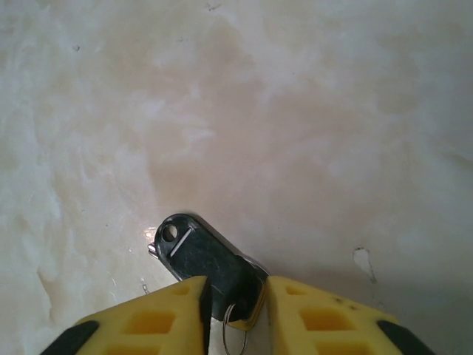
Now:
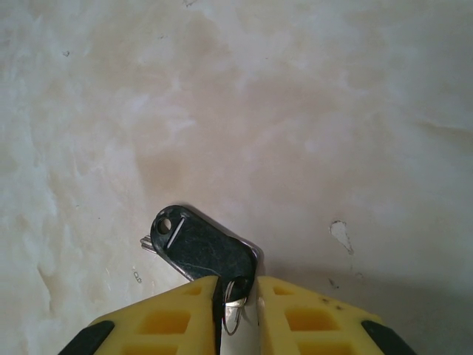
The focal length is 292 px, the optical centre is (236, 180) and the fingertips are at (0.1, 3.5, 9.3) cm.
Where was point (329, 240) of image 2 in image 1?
[352, 267]
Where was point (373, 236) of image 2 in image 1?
[397, 266]
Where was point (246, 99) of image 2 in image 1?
[269, 114]
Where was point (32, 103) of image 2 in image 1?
[36, 97]
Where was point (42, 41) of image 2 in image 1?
[50, 32]
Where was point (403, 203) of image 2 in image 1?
[429, 234]
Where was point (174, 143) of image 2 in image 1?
[191, 153]
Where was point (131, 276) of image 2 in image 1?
[139, 289]
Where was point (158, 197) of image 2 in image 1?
[171, 207]
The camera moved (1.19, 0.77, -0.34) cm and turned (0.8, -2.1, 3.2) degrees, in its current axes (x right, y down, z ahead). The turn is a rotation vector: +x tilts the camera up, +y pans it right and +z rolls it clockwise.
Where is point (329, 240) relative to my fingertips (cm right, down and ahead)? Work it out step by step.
In image 1: (352, 267)
Lens distortion: small
Corrected for the turn = (352, 267) rotated by (-0.8, 2.1, -3.2) degrees = (370, 266)
Parallax in x = 370 - 329 = 41 px
Pixels from centre = 370 - 236 = 134 px
Depth = (focal length * move right - pixels from centre * move ahead) / parallax = (292 * 1.19 - 134 * (-0.34)) / 41 = (347.48 - (-45.56)) / 41 = 393.04 / 41 = 9.6 cm
Right of the camera = (x - centre x) * depth / focal length = (329 - 236) * 9.6 / 292 = 3.1 cm
Down from the camera = (y - centre y) * depth / focal length = (240 - 180) * 9.6 / 292 = 2.0 cm
Offset = (right, down, depth) - fingertips = (3.1, 2.0, 9.6) - (0.1, 3.5, 9.3) = (3.0, -1.5, 0.3) cm
If I closed now, would that point be between the fingertips? maybe
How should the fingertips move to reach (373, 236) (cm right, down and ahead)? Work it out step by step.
In image 1: (397, 266)
Lens distortion: small
Corrected for the turn = (397, 266) rotated by (-0.8, 2.1, -3.2) degrees = (417, 263)
Parallax in x = 417 - 373 = 44 px
Pixels from centre = 417 - 236 = 181 px
Depth = (focal length * move right - pixels from centre * move ahead) / parallax = (292 * 1.19 - 181 * (-0.34)) / 44 = (347.48 - (-61.54)) / 44 = 409.02 / 44 = 9.3 cm
Right of the camera = (x - centre x) * depth / focal length = (373 - 236) * 9.3 / 292 = 4.4 cm
Down from the camera = (y - centre y) * depth / focal length = (236 - 180) * 9.3 / 292 = 1.8 cm
Offset = (right, down, depth) - fingertips = (4.4, 1.8, 9.3) - (0.1, 3.5, 9.3) = (4.3, -1.7, 0.0) cm
If I closed now, would that point be between the fingertips? maybe
